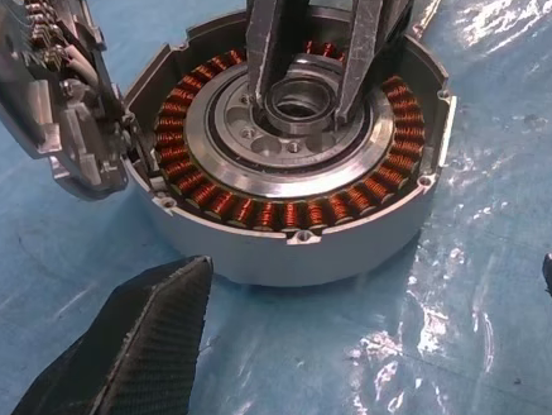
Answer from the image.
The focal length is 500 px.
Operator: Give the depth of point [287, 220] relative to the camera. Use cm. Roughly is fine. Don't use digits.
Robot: Twelve centimetres.
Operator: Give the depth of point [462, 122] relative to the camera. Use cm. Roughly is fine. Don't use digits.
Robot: Eighteen centimetres.
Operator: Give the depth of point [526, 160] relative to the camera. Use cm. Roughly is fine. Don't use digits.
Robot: Sixteen centimetres.
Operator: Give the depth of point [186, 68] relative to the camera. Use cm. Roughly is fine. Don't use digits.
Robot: Sixteen centimetres.
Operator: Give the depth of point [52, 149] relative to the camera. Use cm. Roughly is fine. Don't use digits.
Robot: Nine centimetres.
